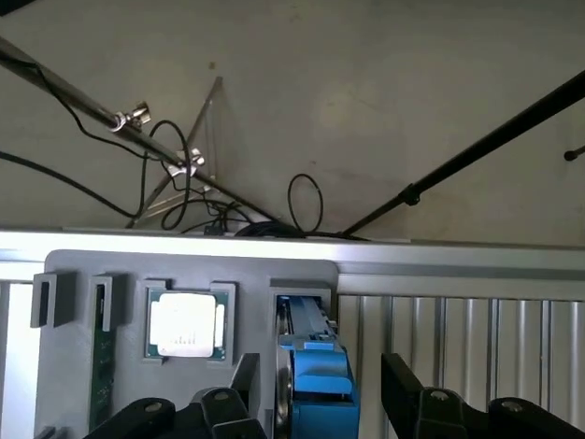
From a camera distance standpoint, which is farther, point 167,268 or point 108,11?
point 108,11

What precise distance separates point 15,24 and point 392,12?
1.16m

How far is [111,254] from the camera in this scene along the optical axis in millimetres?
260

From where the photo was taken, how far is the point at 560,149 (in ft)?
3.71

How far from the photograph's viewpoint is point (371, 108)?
3.678ft

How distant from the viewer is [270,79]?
1116 mm

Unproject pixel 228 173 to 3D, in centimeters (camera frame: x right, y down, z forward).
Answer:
(-18.9, -13.7, 109.0)

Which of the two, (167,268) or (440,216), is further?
(440,216)

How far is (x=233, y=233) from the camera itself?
104.7 cm

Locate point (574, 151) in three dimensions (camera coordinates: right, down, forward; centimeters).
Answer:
(85.9, -20.7, 111.0)

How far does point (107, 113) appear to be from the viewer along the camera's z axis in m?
0.42

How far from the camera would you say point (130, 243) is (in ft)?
0.87

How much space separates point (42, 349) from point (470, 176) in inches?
45.15

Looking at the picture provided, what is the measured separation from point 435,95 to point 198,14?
76.8cm

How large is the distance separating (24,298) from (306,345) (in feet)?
0.81

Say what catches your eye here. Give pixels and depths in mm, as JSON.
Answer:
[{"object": "grey holder", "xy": [79, 265], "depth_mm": 258}, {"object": "chip", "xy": [186, 323], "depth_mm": 245}, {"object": "disk", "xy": [317, 391], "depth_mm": 111}]

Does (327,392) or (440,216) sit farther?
(440,216)

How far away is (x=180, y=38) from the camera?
1.12 m
